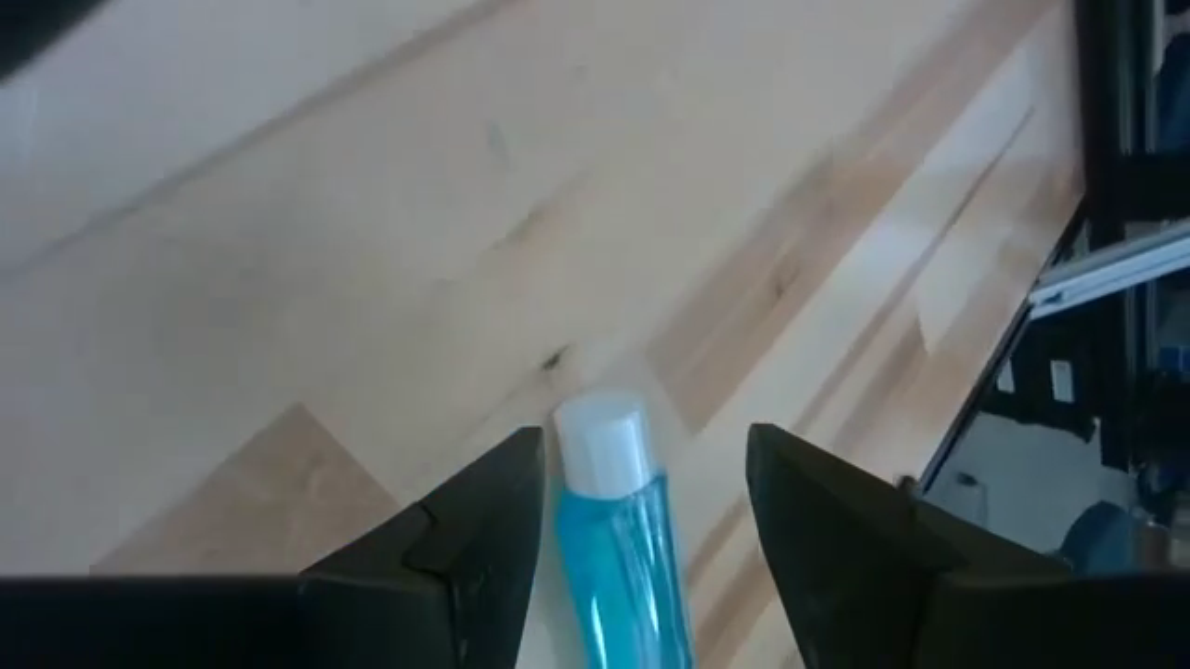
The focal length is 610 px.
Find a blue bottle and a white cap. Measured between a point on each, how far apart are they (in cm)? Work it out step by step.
Blue bottle: at (614, 508), depth ≈ 14.6 cm
White cap: at (608, 465), depth ≈ 14.5 cm
Difference in the image plane ≈ 1.1 cm
Depth difference = 14.6 - 14.5 = 0.1 cm
Straight-line distance = √(difference in the image plane² + depth difference²) = √(1.1² + 0.1²) = 1.1 cm
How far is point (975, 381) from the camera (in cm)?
33.5
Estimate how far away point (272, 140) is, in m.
0.109
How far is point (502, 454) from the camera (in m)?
0.091
